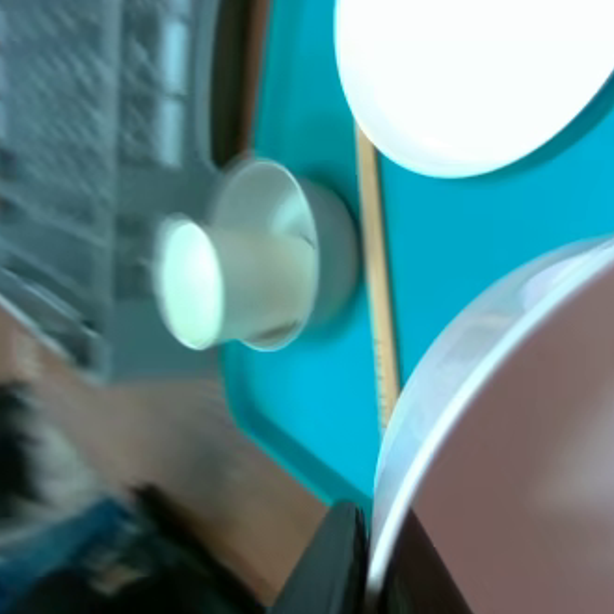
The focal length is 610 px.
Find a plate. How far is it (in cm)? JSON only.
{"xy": [475, 62], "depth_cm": 30.8}
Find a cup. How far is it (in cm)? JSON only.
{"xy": [235, 276], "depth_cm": 33.9}
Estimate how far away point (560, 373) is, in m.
0.122
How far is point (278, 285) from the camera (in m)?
0.360
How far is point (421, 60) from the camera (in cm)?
33.0
